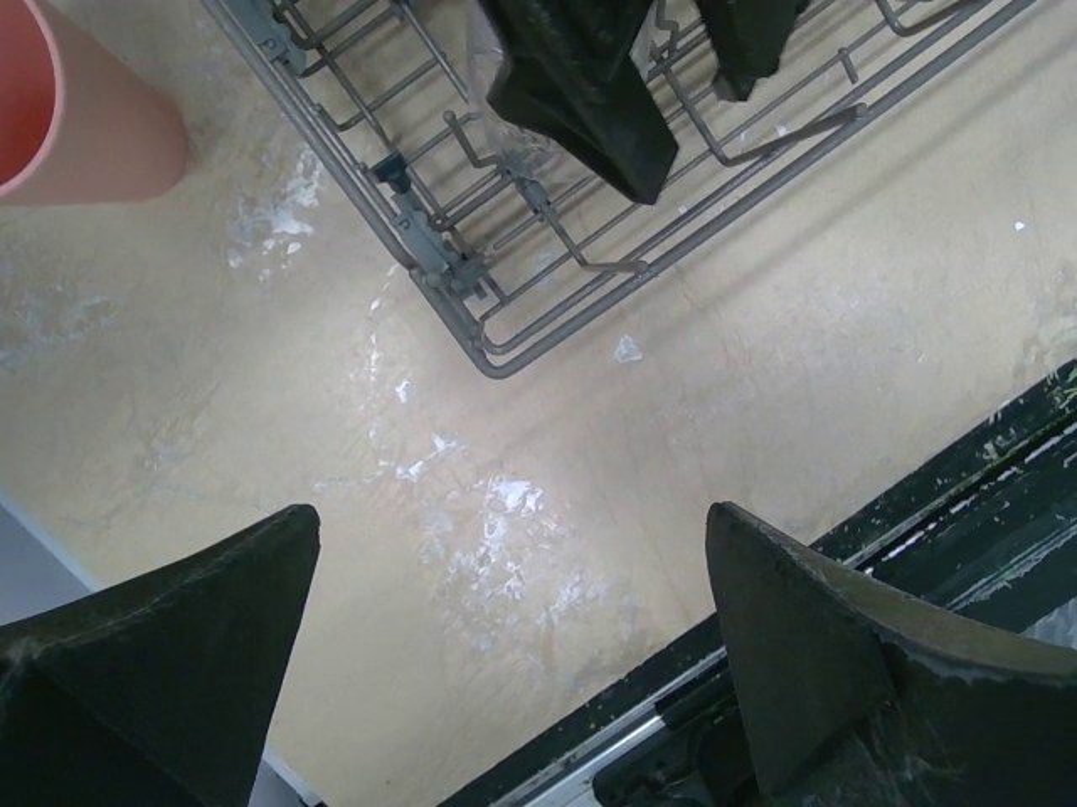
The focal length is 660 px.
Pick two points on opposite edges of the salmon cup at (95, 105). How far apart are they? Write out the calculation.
True size ~ 6.4 cm
Opposite edges: (95, 41), (95, 202)
Size in the image = 202 - 41 = 161 px
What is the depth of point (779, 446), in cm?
41.2
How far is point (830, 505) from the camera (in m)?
0.42
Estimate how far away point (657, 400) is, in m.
0.40
